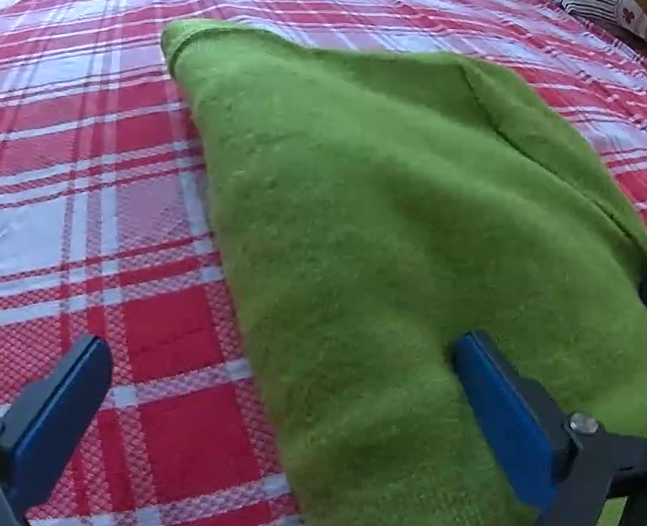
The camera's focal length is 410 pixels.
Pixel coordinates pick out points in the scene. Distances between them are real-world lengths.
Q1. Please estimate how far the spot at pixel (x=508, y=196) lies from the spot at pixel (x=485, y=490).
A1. 10.6 cm

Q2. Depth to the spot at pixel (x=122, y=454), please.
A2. 9.8 cm

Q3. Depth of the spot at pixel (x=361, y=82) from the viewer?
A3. 19.3 cm

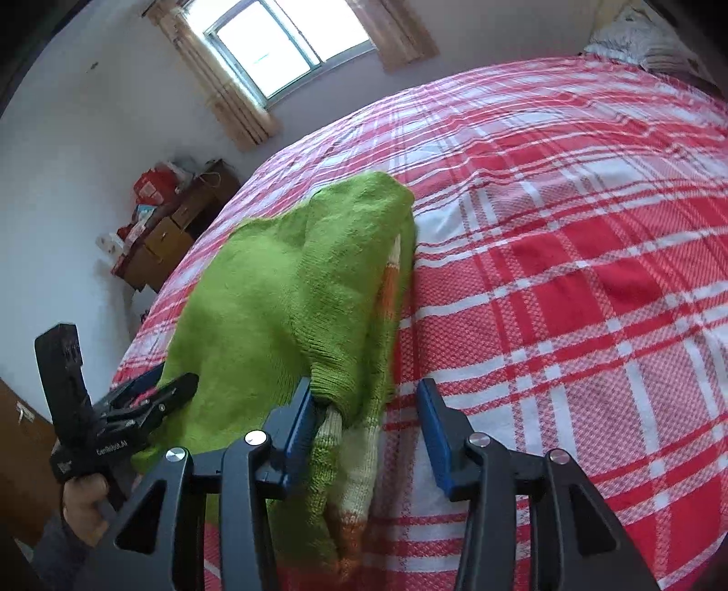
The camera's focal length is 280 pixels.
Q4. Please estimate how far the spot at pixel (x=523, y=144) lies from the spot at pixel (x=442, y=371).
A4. 24.0 cm

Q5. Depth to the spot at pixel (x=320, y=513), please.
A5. 7.8 cm

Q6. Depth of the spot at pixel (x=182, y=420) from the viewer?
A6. 15.1 cm

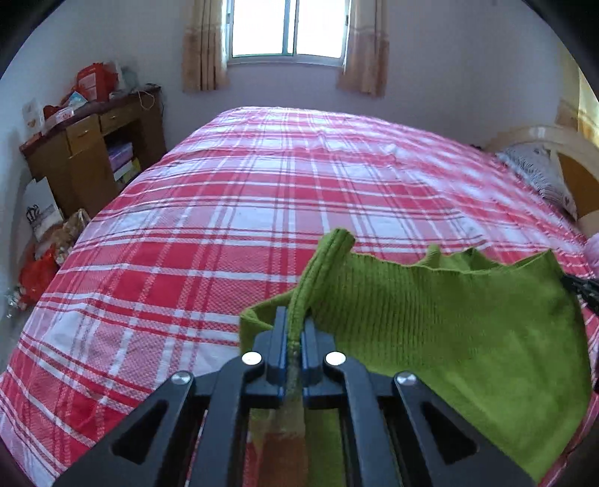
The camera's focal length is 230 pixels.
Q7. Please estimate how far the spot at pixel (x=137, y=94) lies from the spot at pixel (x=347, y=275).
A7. 186.5 cm

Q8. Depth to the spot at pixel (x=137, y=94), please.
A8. 105.1 cm

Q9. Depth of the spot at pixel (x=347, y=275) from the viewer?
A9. 17.2 cm

